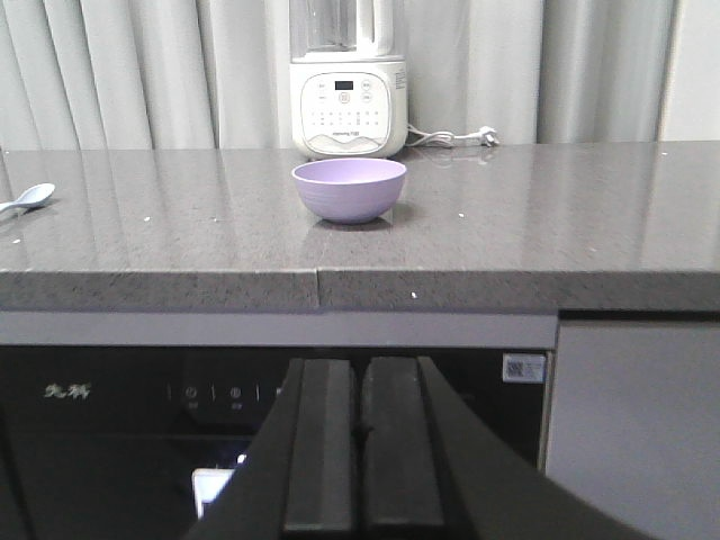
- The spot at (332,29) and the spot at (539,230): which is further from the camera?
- The spot at (332,29) is the more distant one.
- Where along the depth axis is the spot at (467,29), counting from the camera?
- It's about 42.0 in away.
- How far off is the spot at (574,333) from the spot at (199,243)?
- Approximately 15.6 in.
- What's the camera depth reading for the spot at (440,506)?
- I'd estimate 3.0 in.
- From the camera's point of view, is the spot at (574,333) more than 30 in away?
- No
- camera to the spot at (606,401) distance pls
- I'd estimate 22.0 in.
